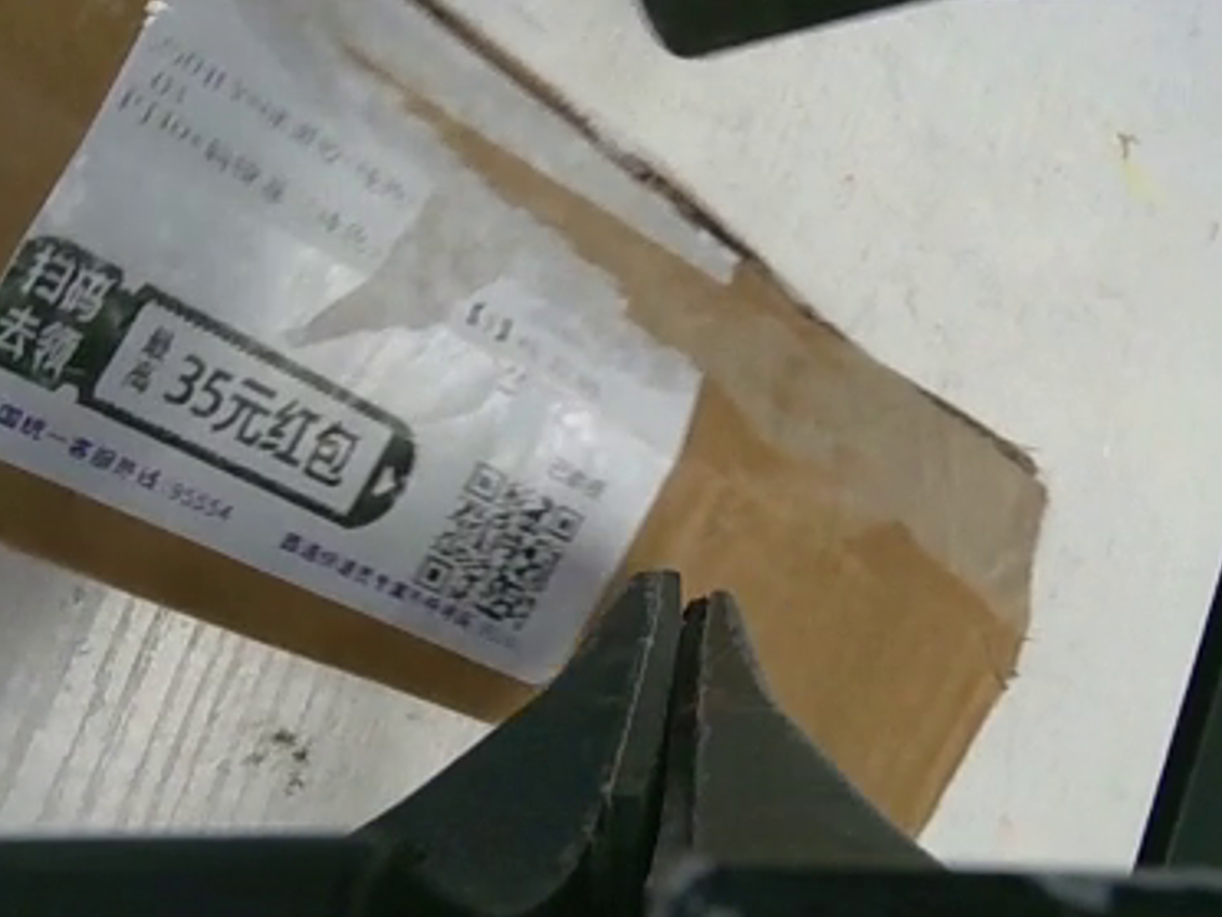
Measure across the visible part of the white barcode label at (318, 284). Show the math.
Actual span ≈ 7.9 cm
Edges: (81, 148), (662, 482)
Span in pixels = √((662 - 81)² + (482 - 148)²) = 670 px
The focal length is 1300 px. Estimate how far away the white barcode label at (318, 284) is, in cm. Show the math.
Depth = focal length × actual span / span in pixels = 1300 × 7.9 / 670 = 15.3 cm
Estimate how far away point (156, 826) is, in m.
0.20
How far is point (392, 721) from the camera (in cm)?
22.9
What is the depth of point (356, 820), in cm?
22.6
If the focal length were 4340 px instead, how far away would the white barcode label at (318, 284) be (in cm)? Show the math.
Depth = focal length × actual span / span in pixels = 4340 × 7.9 / 670 = 51.2 cm
